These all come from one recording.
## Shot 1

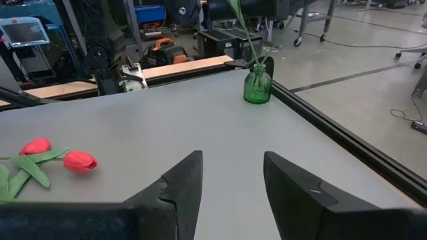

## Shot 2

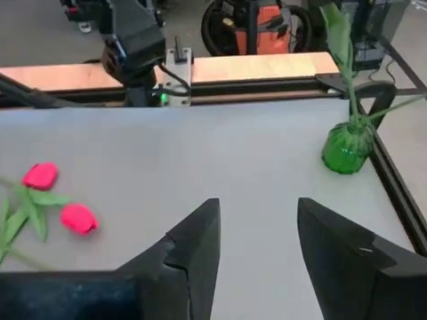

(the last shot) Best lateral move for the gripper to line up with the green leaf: left.
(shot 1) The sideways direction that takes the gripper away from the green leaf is right.
